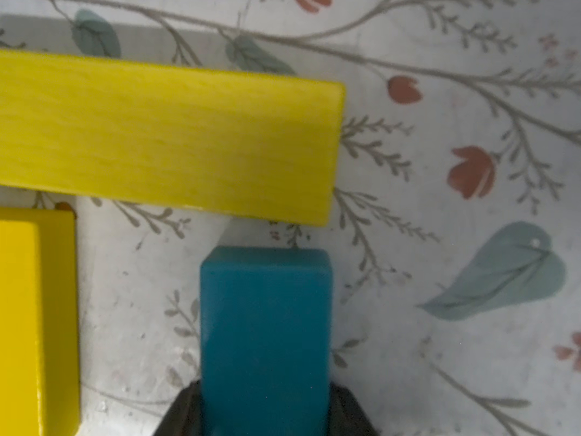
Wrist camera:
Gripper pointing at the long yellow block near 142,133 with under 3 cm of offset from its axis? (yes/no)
no
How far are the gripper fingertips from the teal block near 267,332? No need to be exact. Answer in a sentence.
The Euclidean distance from the gripper fingertips to the teal block near 267,332 is 3 cm.
